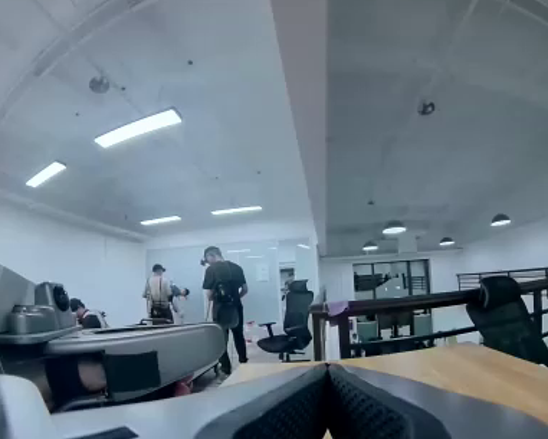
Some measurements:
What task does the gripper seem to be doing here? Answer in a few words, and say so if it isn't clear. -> No clear task visible
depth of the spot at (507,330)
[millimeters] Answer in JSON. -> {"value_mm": 586}
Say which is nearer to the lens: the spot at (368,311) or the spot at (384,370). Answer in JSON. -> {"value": "spot at (384,370)"}
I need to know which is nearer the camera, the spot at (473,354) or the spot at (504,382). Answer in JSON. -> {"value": "spot at (504,382)"}
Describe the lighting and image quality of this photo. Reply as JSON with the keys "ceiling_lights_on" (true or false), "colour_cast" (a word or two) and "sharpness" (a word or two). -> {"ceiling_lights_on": true, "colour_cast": "bluish", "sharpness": "slightly soft"}
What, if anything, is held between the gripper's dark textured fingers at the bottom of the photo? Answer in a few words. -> Nothing that can be seen
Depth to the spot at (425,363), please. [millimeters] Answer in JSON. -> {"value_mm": 622}
